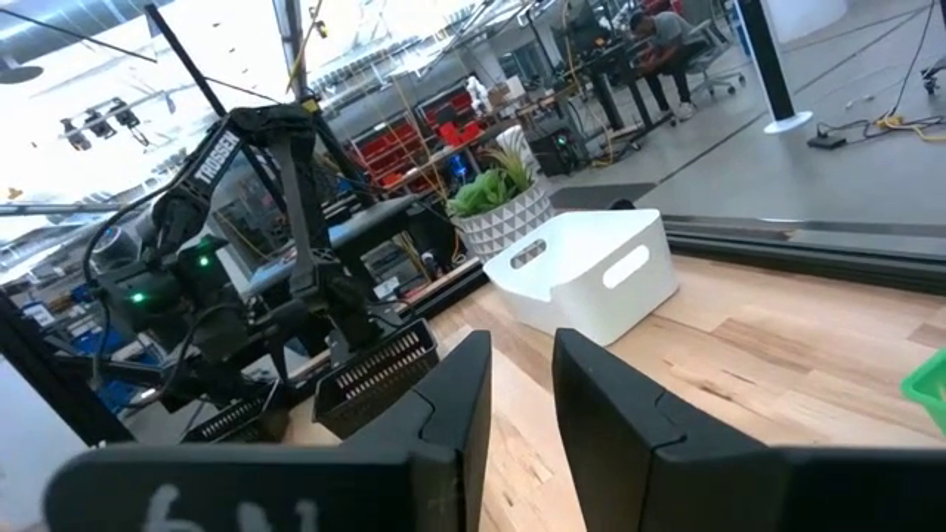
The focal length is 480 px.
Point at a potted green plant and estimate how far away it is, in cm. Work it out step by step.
Pixel: (500, 206)
Edge pixels: (458, 225), (532, 176)
Span in pixels = sqrt((532 - 458)^2 + (225 - 176)^2) = 89 px
Actual span ≈ 13.6 cm
Depth = focal length * actual span / span in pixels = 480 * 13.6 / 89 = 73.3 cm
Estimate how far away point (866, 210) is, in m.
1.940
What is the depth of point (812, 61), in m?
3.709
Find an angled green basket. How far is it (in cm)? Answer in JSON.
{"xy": [924, 384], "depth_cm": 21.7}
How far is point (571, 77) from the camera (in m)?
4.141
